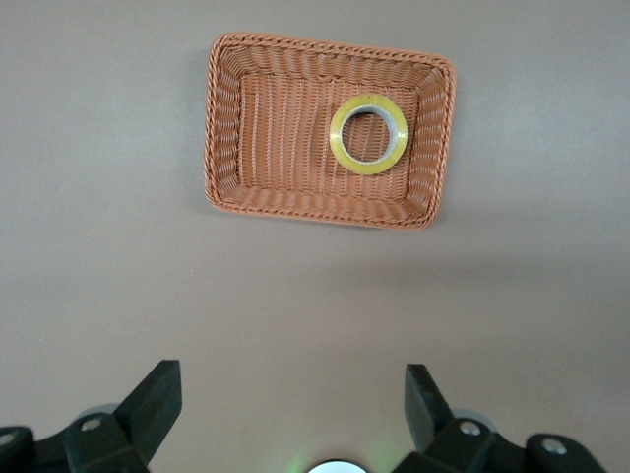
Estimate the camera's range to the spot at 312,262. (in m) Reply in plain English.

The range from the camera to the spot at 312,262 is 0.630m.

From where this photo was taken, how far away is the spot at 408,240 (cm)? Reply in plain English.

The spot at 408,240 appears at a camera distance of 62.6cm.

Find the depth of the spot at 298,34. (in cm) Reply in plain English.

The distance from the camera to the spot at 298,34 is 56.8cm.

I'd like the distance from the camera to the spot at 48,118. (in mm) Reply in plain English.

From the viewpoint of this photo, the spot at 48,118 is 582mm away.

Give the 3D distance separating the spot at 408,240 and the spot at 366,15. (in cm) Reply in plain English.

The segment joining the spot at 408,240 and the spot at 366,15 has a length of 35.0cm.

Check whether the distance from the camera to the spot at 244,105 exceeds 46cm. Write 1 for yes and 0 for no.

1

